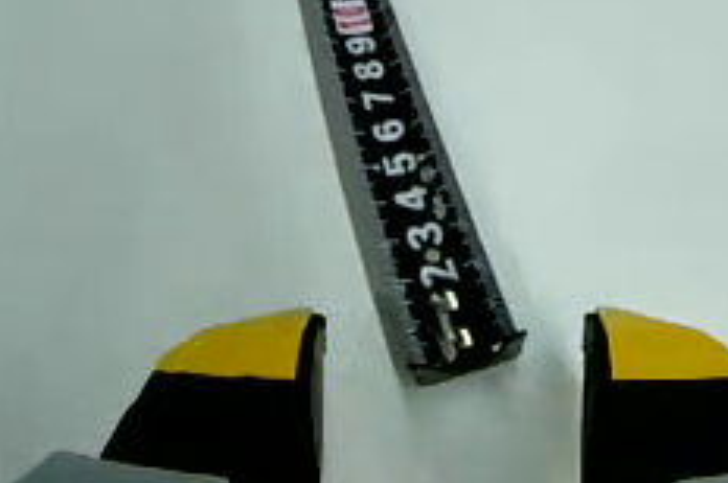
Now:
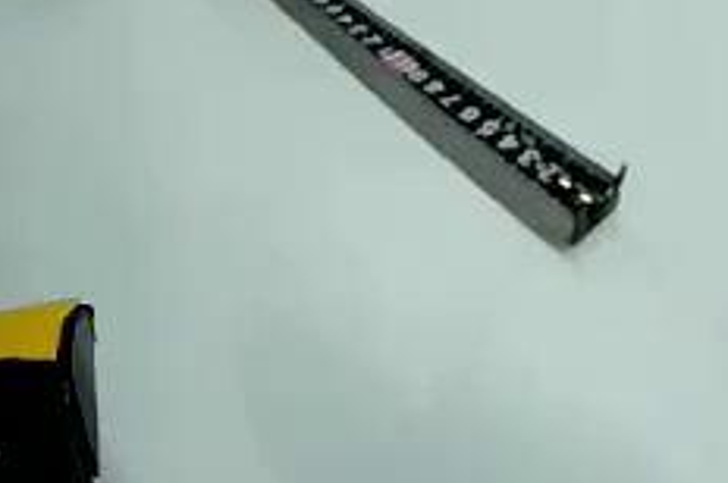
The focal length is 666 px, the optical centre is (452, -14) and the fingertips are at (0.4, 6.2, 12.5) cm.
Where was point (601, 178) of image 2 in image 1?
[497, 322]
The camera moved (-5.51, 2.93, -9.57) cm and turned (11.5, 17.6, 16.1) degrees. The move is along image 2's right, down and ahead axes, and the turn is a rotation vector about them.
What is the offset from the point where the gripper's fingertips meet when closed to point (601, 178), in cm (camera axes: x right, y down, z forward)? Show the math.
Same point in image 1: (497, 322)
Lens distortion: noticeable, but triangulation still works here
Corrected for the turn = (497, 322) rotated by (-11.5, -17.6, -16.1) degrees = (411, 512)
Shift in y = 512 - 178 = 334 px
Pixels from centre = 512 - (-14) = 526 px
Depth = (focal length · move down - pixels from centre · move ahead) / shift = (666 · 2.93 - 526 · (-9.57)) / 334 = (1951.38 - (-5033.82)) / 334 = 6985.2 / 334 = 20.9 cm
Right of the camera ≈ 4.9 cm
Down from the camera ≈ 6.3 cm
Offset = (right, down, depth) - fingertips = (4.9, 6.3, 20.9) - (0.4, 6.2, 12.5) = (4.5, 0.1, 8.4) cm
Between the fingers? no
